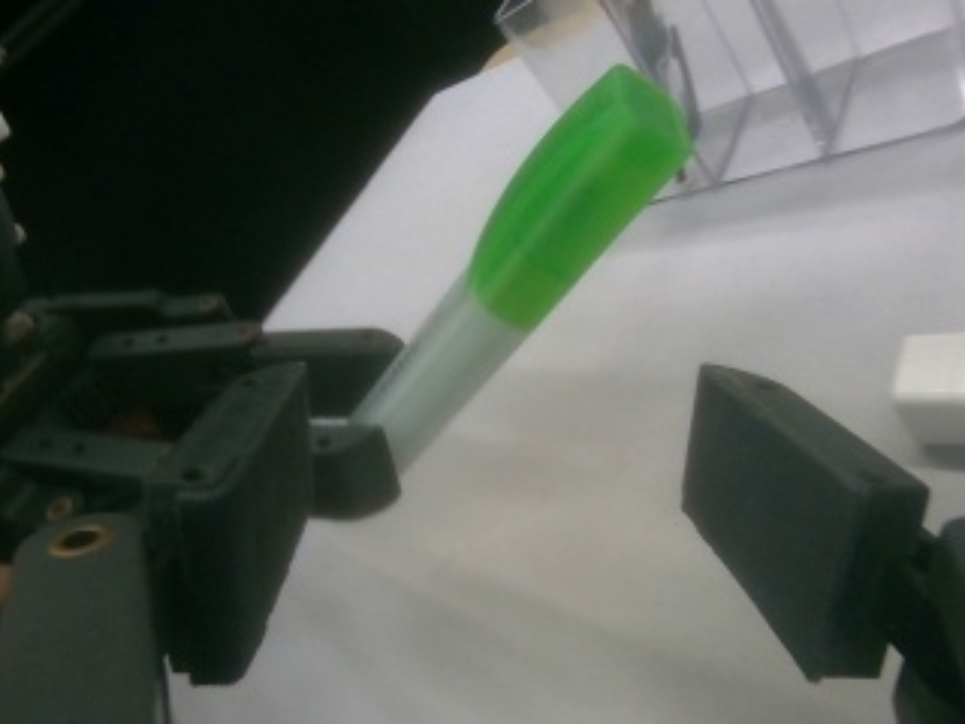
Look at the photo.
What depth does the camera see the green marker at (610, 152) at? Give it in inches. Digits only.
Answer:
3.5
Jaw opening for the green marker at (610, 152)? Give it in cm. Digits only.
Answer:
1.6
